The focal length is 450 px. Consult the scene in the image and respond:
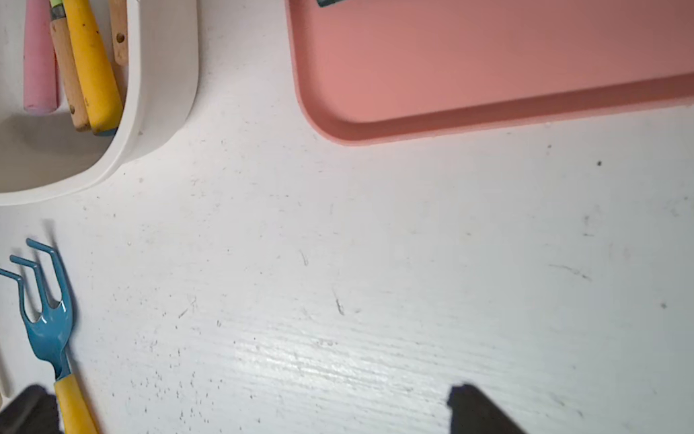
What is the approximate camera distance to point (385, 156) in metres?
0.250

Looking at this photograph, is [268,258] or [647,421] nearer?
[647,421]

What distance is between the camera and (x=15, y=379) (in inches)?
16.29

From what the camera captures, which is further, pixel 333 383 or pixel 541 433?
pixel 333 383

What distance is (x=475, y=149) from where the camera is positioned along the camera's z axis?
0.235 meters

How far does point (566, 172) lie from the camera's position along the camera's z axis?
22.5cm

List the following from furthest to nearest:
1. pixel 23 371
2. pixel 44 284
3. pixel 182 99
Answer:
pixel 23 371 → pixel 44 284 → pixel 182 99

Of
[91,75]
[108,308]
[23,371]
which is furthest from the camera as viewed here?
[23,371]

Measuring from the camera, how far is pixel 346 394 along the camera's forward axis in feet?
0.925

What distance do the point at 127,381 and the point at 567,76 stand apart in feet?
1.146

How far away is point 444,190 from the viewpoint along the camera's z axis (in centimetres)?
24.3

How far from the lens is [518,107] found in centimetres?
22.4

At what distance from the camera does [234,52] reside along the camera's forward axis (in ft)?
0.887

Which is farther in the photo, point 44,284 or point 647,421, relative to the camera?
point 44,284

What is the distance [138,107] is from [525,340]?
0.694 feet

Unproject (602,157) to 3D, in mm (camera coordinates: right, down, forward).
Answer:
(104, -26, 219)

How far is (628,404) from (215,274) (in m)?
0.217

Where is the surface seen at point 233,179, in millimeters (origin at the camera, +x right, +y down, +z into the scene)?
(-74, -22, 286)

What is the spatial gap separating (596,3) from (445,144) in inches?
3.17

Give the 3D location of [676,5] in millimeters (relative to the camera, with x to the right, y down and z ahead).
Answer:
(124, -79, 200)

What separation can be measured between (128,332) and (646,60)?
0.350 meters

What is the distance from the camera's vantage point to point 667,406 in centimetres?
22.9

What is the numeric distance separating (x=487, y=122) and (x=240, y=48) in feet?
0.481
